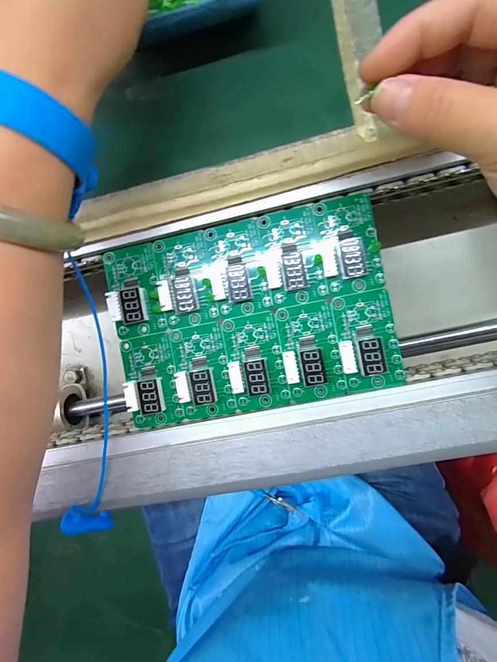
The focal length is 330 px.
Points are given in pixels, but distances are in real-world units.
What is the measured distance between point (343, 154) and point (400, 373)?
139 mm

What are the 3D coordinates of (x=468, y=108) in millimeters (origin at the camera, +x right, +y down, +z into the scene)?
(81, -82, 121)

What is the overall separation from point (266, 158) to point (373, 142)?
0.06 metres

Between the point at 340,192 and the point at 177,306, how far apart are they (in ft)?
0.42

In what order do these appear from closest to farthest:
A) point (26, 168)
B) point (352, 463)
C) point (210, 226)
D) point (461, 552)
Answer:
point (26, 168) → point (352, 463) → point (210, 226) → point (461, 552)

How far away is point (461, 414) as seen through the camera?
194mm

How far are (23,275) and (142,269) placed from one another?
0.09 m

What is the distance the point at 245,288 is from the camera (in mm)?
219

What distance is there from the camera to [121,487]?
219mm

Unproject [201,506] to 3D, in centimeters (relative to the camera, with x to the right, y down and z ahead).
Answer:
(-5.4, 20.1, 37.7)

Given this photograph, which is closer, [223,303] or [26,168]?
[26,168]

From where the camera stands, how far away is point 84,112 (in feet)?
0.47

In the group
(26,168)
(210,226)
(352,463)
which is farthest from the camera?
(210,226)

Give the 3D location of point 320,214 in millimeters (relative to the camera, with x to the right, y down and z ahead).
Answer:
(47, -75, 214)

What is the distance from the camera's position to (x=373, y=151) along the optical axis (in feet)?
0.65

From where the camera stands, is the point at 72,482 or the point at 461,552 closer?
the point at 72,482

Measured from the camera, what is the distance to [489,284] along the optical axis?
30.7 cm

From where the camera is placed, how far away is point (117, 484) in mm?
219

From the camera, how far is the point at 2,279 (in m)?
0.13

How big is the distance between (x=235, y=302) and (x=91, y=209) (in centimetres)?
11.2

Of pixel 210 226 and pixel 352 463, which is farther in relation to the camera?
pixel 210 226

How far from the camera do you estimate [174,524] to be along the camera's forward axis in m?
0.38

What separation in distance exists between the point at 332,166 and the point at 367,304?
0.289 ft
